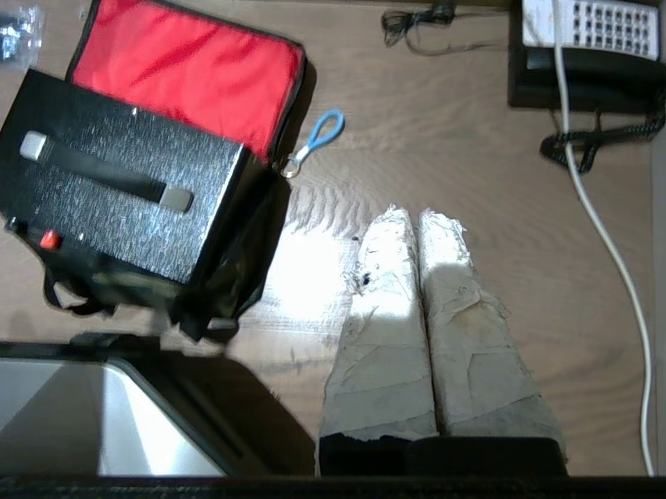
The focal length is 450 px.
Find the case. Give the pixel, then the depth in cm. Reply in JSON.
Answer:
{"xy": [109, 187], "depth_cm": 51.4}

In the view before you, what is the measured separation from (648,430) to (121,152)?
2.471ft

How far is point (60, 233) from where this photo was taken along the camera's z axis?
521 millimetres

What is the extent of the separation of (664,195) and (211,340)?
0.657 metres

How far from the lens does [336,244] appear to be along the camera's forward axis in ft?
2.092

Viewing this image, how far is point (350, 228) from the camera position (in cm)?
63.9

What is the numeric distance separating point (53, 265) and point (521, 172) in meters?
0.617

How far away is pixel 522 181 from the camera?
62.2 centimetres

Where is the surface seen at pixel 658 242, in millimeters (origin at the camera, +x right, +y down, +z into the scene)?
(454, -10, 580)

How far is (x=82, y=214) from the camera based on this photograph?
0.518 m

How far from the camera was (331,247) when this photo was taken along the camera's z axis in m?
0.638

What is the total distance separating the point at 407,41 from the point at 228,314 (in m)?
0.474

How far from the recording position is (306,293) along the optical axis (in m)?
0.633

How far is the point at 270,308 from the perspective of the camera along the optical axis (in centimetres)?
63.6

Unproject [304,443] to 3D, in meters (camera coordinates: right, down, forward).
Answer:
(-0.037, 0.265, 0.615)
